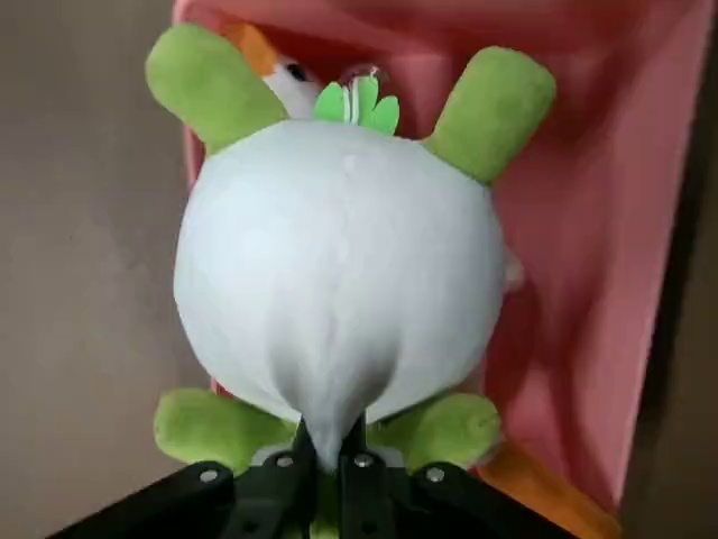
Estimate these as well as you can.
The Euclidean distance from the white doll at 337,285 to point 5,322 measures fifteen inches.
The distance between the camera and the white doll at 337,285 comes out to five inches.
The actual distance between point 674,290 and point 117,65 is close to seventeen inches.
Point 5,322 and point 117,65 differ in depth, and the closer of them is point 117,65.
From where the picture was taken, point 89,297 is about fourteen inches away.
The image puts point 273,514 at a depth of three inches.
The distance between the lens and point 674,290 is thirteen inches.
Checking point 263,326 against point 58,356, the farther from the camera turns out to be point 58,356.
